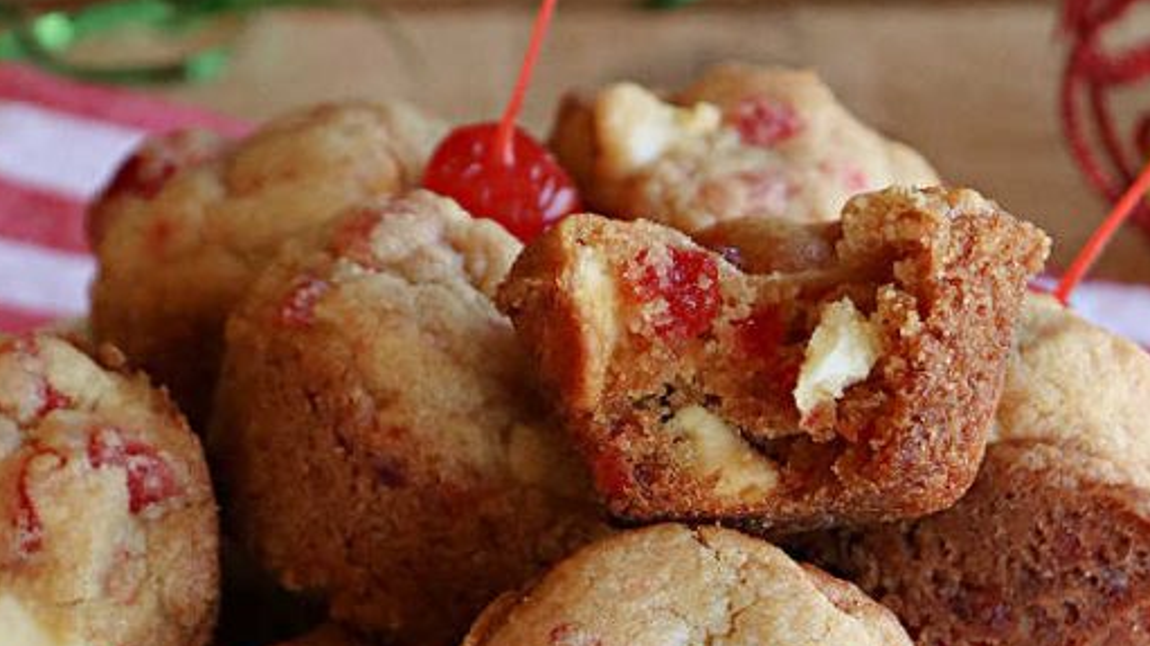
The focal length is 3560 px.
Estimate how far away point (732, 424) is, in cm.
41.5
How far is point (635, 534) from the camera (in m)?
0.412
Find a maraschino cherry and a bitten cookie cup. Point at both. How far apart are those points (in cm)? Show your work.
Maraschino cherry: pixel (500, 145), depth ≈ 45.5 cm
Bitten cookie cup: pixel (782, 356), depth ≈ 41.3 cm
Offset across the image ≈ 4.3 cm
Depth offset = 45.5 - 41.3 = 4.2 cm
Distance = √(offset across the image² + depth offset²) = √(4.3² + 4.2²) = 6.0 cm
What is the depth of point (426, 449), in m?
0.427
